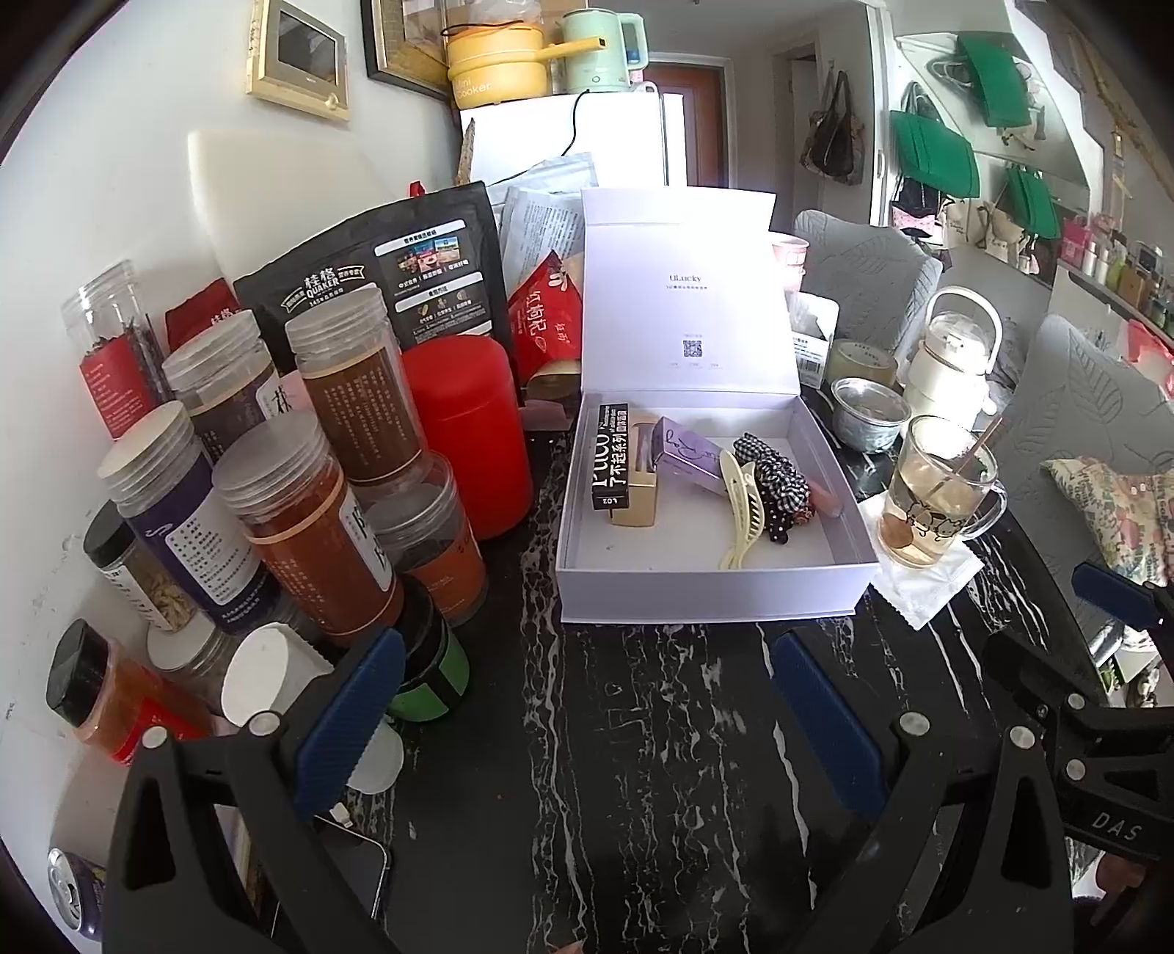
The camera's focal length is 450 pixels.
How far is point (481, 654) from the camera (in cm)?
30.0
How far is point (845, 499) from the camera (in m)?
0.314
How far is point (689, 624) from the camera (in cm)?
30.6
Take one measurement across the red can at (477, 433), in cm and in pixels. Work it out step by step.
Physical span ≈ 16.7 cm
Edge pixels: (447, 336), (507, 530)
Apparent span = √((507 − 447)² + (530 − 336)²) = 203 px
